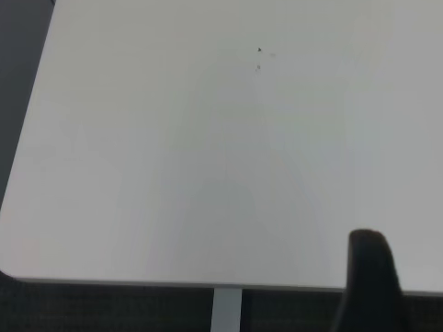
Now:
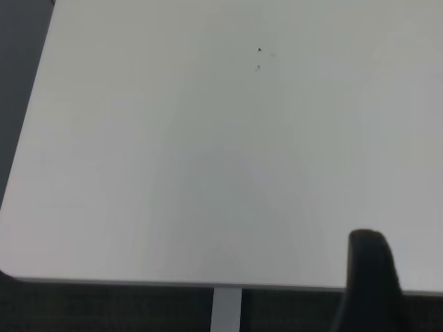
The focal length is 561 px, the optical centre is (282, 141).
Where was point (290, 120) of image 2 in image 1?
[290, 120]
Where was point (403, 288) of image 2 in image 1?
[403, 288]
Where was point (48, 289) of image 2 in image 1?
[48, 289]
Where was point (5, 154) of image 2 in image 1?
[5, 154]
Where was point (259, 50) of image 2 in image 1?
[259, 49]
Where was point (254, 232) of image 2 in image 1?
[253, 232]
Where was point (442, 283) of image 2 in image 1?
[442, 284]
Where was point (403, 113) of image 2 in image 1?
[402, 113]
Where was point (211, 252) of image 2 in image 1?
[211, 252]
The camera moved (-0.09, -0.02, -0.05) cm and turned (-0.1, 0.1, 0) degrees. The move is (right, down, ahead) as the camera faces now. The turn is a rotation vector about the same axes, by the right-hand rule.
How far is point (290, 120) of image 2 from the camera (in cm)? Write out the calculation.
Match in image 1: (290, 120)
Lens distortion: small
Corrected for the turn = (290, 120) rotated by (0.1, -0.1, 0) degrees = (289, 119)
Disparity in x = 289 − 290 = -1 px, too small to triangulate
Estimated depth ≈ 53.0 cm
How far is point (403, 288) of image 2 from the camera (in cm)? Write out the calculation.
Match in image 1: (403, 288)
Lens distortion: small
Corrected for the turn = (403, 288) rotated by (0.1, -0.1, 0) degrees = (402, 287)
Disparity in x = 402 − 403 = -1 px, too small to triangulate
Estimated depth ≈ 45.7 cm
